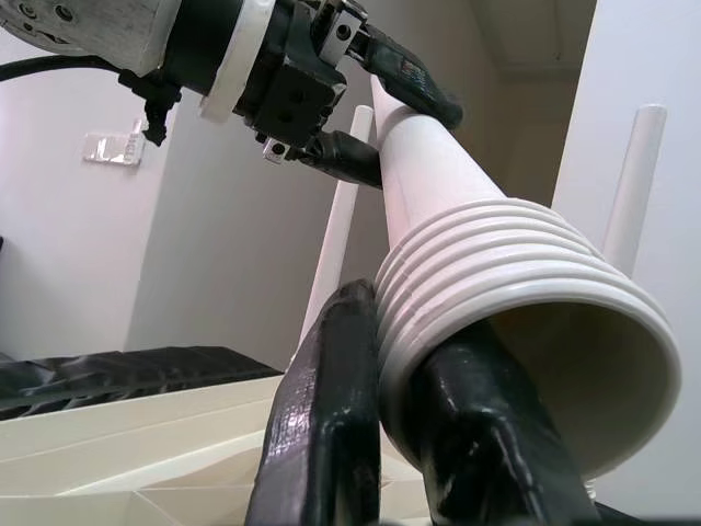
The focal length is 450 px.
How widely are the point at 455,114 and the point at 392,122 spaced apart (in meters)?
0.030

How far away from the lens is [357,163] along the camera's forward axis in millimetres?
234

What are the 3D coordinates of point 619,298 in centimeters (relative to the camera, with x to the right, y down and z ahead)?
(3.7, 0.6, 6.1)

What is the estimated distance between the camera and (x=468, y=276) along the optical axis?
0.065m

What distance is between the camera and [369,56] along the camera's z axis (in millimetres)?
192

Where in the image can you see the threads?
(516, 274)

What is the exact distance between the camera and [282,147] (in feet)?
0.640

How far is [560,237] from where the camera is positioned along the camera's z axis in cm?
7.1

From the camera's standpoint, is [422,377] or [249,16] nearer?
[422,377]

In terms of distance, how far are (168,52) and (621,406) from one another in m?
0.174

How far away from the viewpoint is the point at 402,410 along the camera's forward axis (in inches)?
2.63

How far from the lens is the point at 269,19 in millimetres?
165

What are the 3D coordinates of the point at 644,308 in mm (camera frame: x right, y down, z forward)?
(41, 7, 62)

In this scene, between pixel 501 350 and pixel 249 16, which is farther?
pixel 249 16

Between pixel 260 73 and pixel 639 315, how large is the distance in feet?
0.512

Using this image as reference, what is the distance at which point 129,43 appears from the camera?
15.8cm

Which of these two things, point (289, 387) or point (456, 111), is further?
point (456, 111)
